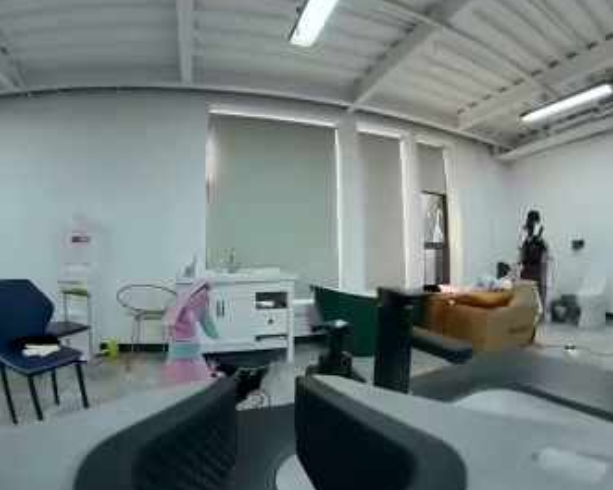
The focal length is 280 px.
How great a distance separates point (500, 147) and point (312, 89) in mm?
3617

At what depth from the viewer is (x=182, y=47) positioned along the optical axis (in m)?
1.945

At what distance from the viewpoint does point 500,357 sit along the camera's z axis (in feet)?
1.820

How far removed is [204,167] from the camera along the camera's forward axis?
8.978 feet

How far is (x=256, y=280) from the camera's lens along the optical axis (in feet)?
7.638

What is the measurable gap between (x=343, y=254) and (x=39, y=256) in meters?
3.327

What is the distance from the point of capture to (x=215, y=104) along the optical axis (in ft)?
9.164

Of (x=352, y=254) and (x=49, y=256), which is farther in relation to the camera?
(x=352, y=254)

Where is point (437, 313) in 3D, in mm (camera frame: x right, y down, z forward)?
(1424, 732, 2895)

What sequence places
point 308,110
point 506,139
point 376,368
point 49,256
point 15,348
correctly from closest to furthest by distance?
1. point 376,368
2. point 15,348
3. point 49,256
4. point 308,110
5. point 506,139

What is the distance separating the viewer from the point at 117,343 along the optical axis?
2277 millimetres

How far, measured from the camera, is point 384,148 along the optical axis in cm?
369.2

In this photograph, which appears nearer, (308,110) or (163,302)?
(163,302)

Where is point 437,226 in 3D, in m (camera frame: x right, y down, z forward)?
(2.034, -0.280, 4.200)

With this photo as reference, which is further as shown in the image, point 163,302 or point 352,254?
point 352,254

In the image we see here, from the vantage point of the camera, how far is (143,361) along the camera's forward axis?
2155 mm

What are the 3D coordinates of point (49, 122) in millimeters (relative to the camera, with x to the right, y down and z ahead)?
(-2668, -1314, 2066)

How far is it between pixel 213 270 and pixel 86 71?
253.5 cm

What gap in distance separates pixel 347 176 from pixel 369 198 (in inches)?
16.71

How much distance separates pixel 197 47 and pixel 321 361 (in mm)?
2935

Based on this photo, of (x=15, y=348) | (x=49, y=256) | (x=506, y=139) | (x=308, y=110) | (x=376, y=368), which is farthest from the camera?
(x=506, y=139)

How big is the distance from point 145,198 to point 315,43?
226.1 cm

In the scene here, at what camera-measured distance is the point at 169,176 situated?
259.0 centimetres
